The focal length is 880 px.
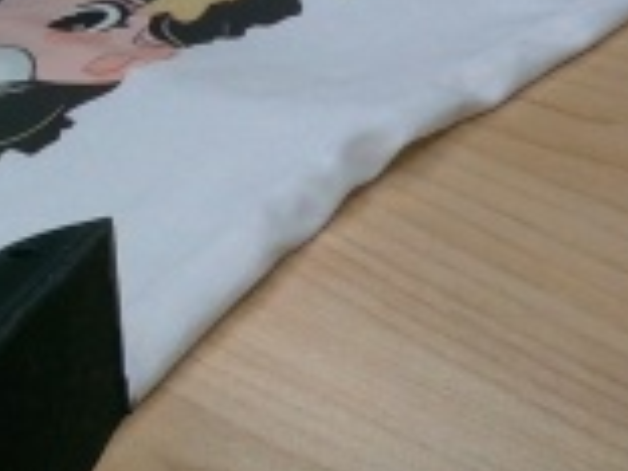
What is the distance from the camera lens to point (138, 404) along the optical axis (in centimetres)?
16.5

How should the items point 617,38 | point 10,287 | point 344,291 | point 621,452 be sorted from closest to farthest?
point 10,287, point 621,452, point 344,291, point 617,38

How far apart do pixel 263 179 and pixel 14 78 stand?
0.10 m

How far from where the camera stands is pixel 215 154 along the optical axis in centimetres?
21.0

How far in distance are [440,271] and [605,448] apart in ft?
0.17

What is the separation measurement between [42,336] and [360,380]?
8.9 cm

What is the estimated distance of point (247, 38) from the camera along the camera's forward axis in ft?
0.85

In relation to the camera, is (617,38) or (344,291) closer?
(344,291)

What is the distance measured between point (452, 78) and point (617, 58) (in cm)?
4.7

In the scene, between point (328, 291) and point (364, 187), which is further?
point (364, 187)

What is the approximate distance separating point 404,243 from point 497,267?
2.1 centimetres

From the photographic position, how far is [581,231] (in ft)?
0.59

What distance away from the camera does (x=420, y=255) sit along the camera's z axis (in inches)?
7.21

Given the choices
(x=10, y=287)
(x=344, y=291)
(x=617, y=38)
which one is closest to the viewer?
(x=10, y=287)

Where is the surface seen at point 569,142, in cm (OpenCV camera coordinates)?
(6.1, -2.2, 20.5)

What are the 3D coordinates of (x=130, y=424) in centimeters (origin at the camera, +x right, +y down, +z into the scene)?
(-3.3, 3.4, 16.2)

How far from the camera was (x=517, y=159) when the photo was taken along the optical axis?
0.20 metres

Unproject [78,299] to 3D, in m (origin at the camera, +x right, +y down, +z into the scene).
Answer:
(-0.023, 0.006, 0.087)

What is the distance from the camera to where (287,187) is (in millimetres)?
195

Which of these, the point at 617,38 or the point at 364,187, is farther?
the point at 617,38

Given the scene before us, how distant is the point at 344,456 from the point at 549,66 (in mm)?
127

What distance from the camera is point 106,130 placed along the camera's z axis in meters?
0.23

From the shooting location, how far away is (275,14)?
27.0cm
